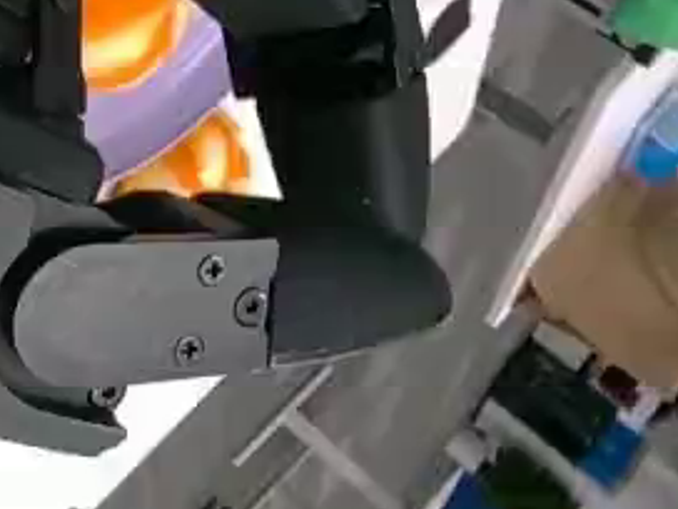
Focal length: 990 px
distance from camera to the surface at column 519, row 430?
That's 557.6 cm.

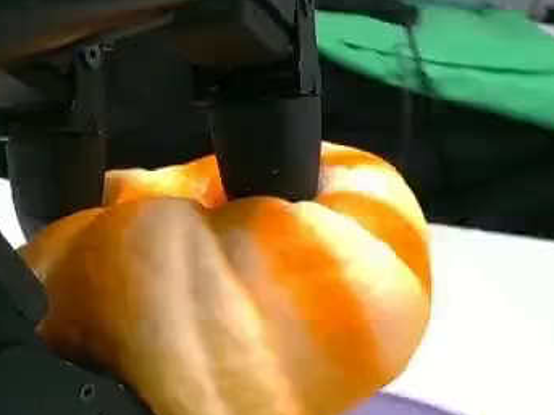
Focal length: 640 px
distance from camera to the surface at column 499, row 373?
That's 33.6 cm.

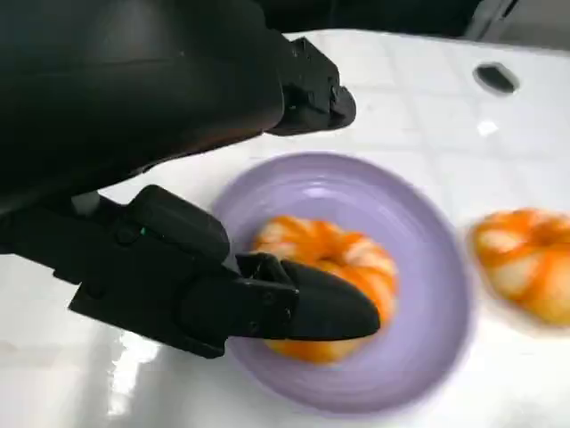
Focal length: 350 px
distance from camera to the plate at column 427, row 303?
That's 26.1 cm.

